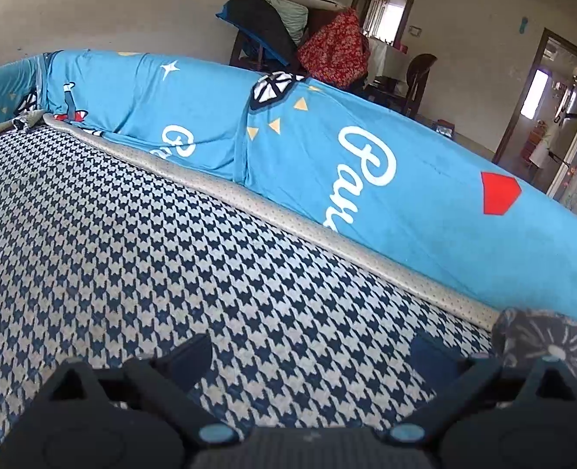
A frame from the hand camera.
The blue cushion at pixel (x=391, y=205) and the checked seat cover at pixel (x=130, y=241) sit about 32 cm from each other.
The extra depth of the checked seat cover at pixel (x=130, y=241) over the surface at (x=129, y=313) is 7 cm.
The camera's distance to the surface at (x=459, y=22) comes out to 298 cm.
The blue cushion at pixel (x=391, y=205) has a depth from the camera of 38 cm.
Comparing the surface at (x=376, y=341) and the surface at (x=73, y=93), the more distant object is the surface at (x=73, y=93).
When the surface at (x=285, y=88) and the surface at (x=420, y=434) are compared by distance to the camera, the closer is the surface at (x=420, y=434).
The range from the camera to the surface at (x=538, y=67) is 268 cm.
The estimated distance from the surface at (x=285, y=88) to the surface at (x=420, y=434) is 44 cm.
